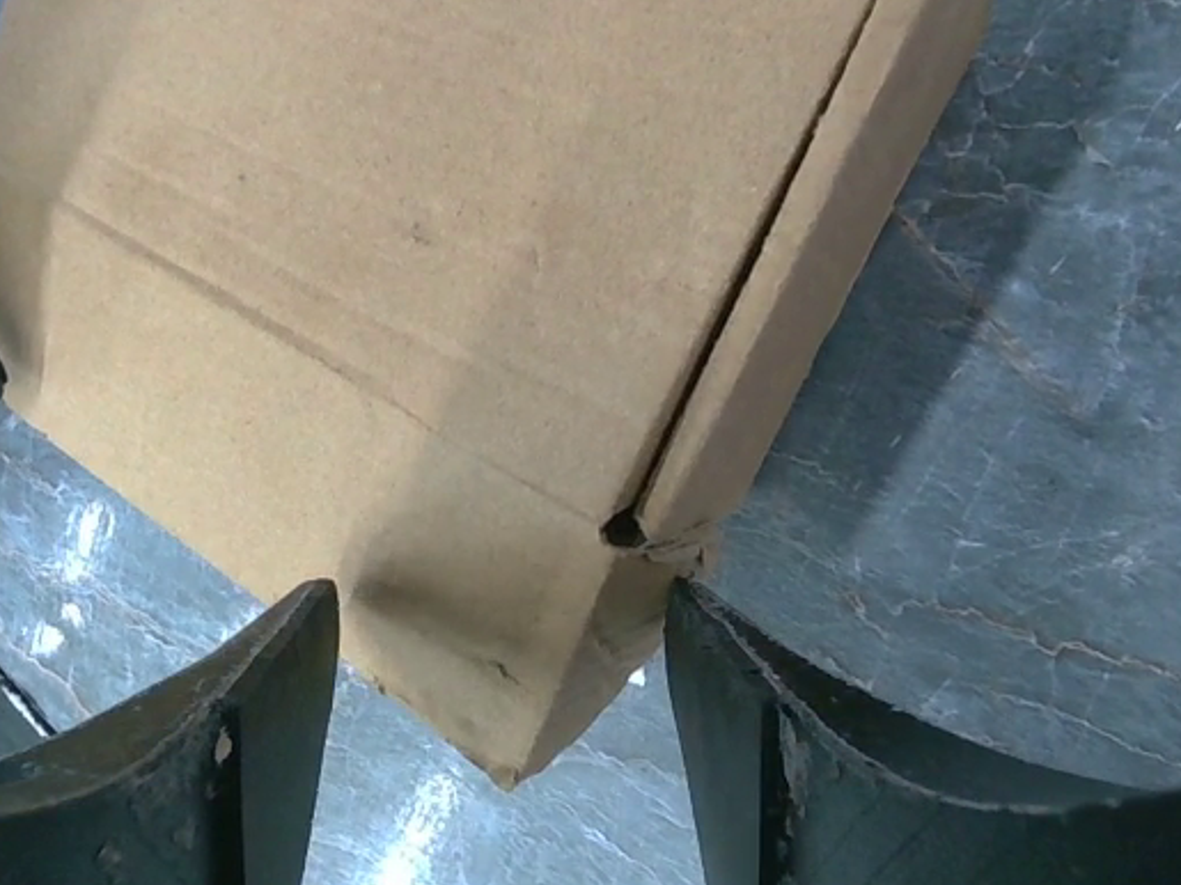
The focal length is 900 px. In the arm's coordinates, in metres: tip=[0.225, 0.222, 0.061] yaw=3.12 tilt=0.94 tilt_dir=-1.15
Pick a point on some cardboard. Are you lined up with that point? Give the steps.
Cardboard: at (427, 269)
Where the gripper would land, going straight down: (498, 604)
Gap right in the picture ≈ -0.005 m
Gap up in the picture ≈ 0.054 m
Picture right, in the arm's axes = (cos(yaw), sin(yaw)) = (cos(3.12), sin(3.12)) = (-1.000, 0.022)
Picture up, in the arm's axes = (-sin(yaw), cos(yaw)) = (-0.022, -1.000)
Move = gap right × picture right + gap up × picture up = -0.005 × (-1.000, 0.022) + 0.054 × (-0.022, -1.000) = (0.004, -0.054) m
New position = tip + move = (0.225, 0.222) + (0.004, -0.054) = (0.229, 0.168) m
Distance to move = √(0.004² + (-0.054)²) = 0.054 m
Lined up (within 0.02 m)? 0.054 ≥ 0.02, so no
